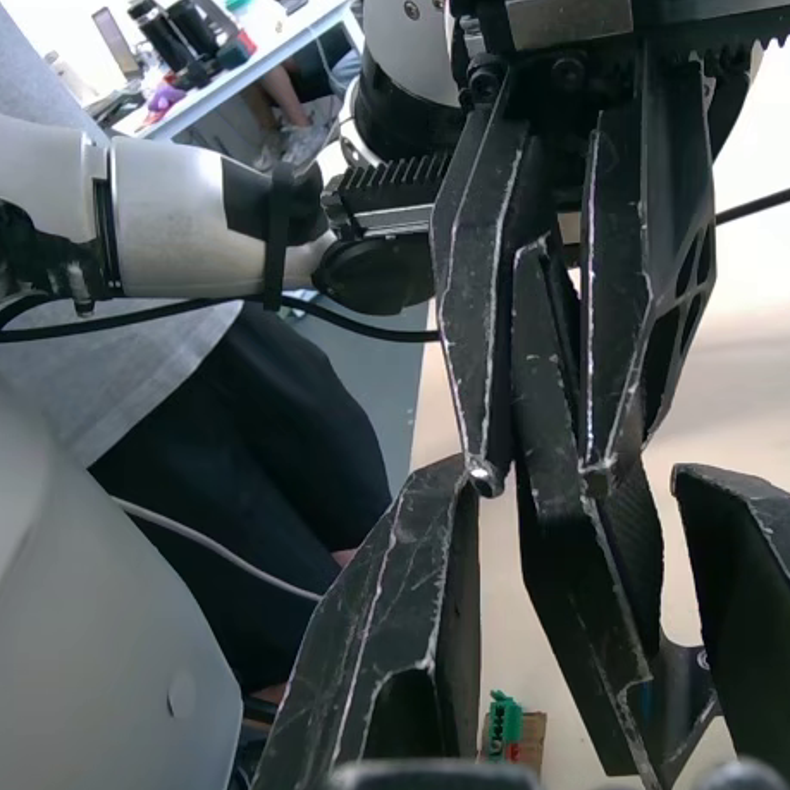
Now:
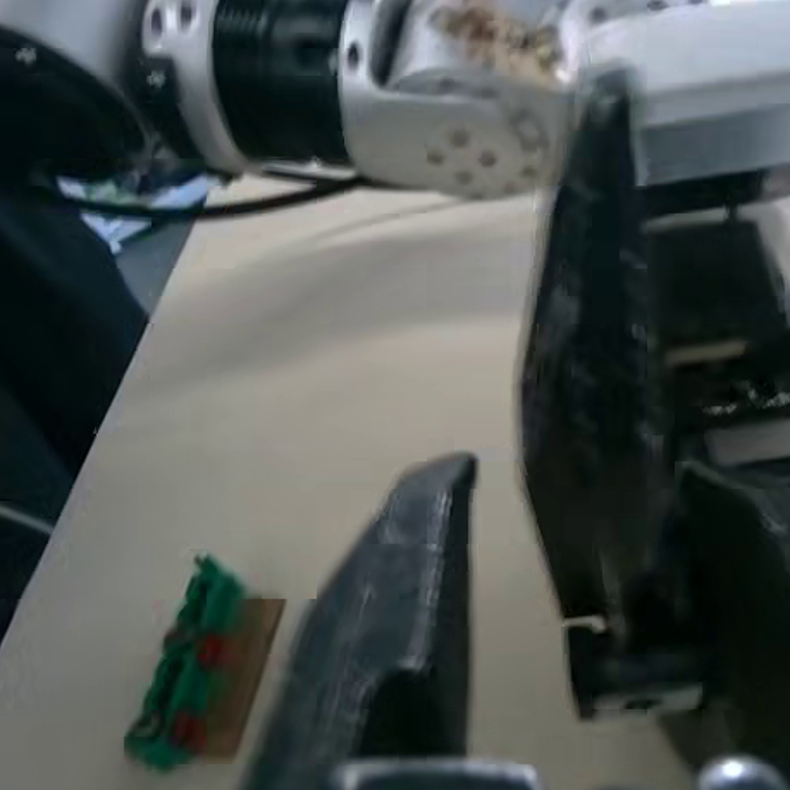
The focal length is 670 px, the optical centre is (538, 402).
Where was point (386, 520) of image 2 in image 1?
on the gripper
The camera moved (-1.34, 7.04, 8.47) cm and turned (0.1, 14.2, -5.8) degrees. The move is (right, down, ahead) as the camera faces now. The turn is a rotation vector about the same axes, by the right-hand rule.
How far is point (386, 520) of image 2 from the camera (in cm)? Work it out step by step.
In image 1: it moves with the camera, so can't triangulate
Depth by eye ≈ 7.3 cm
